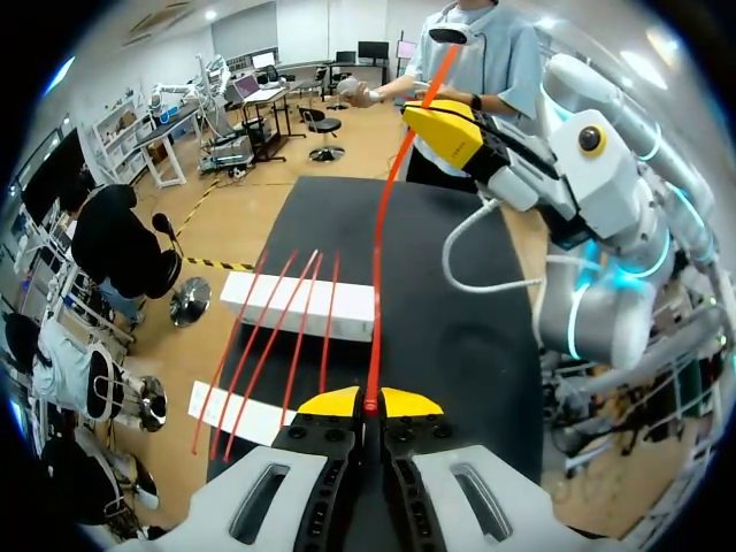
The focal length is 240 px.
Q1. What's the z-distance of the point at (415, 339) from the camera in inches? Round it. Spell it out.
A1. Nineteen inches.

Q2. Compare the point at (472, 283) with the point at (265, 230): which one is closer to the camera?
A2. The point at (472, 283).

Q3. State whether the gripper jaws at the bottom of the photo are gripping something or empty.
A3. Gripping something

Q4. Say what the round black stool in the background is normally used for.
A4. Sitting on

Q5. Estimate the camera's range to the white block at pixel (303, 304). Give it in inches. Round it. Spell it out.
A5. Fifteen inches.

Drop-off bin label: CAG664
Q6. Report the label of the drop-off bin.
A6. The drop-off bin is labelled CAG664.

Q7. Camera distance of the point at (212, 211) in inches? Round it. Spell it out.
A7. Seventy inches.

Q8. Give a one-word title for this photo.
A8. Robotics

